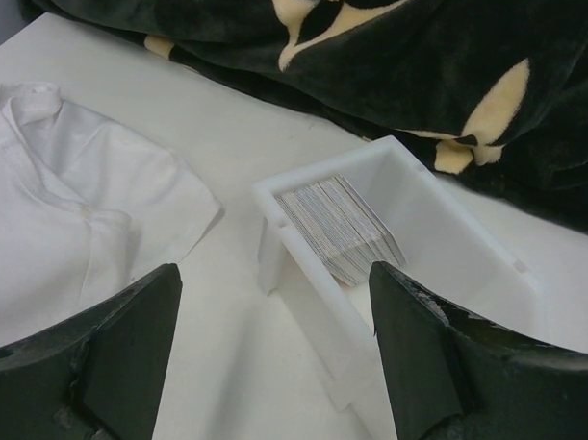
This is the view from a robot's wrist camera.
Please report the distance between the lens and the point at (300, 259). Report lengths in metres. Approximately 0.227 metres.
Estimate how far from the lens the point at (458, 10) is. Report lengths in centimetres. Maybe 31.2 centimetres.
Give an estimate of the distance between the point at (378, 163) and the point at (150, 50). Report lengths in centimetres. 29.1 centimetres or so.
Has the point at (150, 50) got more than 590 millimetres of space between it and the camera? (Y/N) N.
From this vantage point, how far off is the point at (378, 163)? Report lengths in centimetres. Maybe 29.6 centimetres.
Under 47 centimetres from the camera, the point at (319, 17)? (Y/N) Y.
